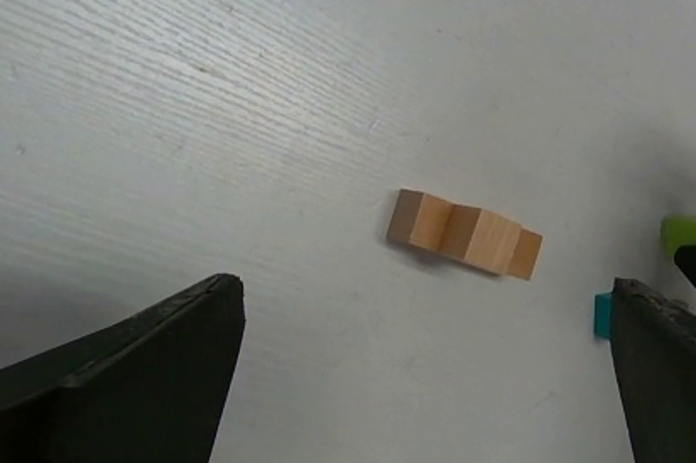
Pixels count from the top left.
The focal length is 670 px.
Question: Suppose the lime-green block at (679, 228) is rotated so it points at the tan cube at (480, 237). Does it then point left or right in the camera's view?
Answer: left

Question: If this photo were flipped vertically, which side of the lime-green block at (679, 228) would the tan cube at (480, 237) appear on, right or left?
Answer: left

